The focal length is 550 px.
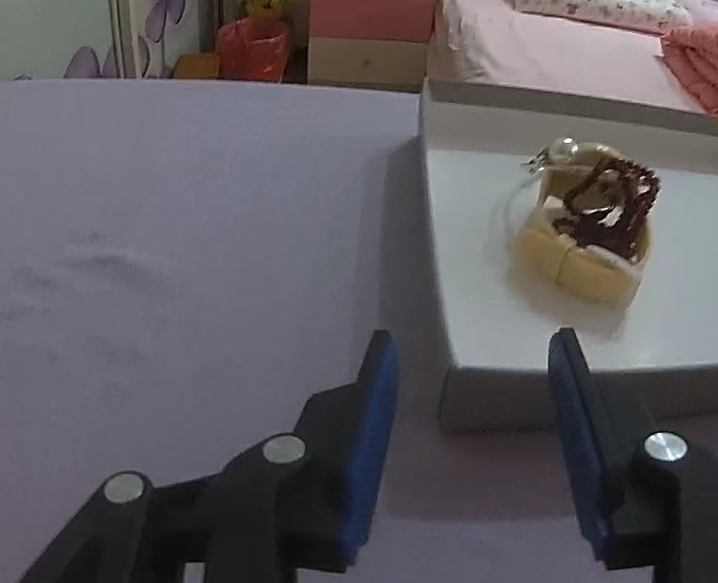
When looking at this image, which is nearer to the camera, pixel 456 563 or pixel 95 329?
pixel 456 563

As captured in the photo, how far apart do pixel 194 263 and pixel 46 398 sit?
90 mm

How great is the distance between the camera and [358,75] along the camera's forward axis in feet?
6.15

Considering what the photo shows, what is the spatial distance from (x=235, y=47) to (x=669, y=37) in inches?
55.34

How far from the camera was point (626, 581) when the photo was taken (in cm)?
13.5

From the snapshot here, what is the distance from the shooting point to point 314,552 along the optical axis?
0.07m

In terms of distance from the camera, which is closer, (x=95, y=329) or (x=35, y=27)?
(x=95, y=329)

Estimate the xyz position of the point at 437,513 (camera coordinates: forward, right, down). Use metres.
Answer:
(0.157, 0.021, 0.069)

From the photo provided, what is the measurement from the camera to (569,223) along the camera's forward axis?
229mm

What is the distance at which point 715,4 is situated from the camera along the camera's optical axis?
1.61 metres

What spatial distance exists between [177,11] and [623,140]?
1734 mm

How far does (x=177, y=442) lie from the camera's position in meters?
0.17

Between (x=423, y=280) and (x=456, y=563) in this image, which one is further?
(x=423, y=280)

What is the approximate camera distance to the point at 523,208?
10.55 inches

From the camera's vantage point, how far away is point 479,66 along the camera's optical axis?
1.20 m

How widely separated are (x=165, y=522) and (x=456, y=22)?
5.422 ft

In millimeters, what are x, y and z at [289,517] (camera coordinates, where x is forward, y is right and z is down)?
(75, -11, 33)

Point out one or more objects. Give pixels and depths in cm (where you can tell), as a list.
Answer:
- grey shallow tray [708, 381]: 15.5 cm
- purple-covered table [78, 256]: 23.3 cm
- dark red bead bracelet [588, 225]
